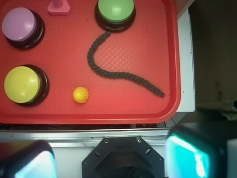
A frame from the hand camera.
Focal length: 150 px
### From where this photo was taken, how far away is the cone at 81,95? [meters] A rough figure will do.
0.27 m

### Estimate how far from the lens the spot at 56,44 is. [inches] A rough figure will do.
12 in

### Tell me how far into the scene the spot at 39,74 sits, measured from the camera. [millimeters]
270 mm

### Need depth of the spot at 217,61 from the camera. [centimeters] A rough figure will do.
30 cm

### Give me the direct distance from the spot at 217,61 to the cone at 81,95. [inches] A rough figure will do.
11 in

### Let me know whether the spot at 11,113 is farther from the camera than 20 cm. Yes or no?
yes

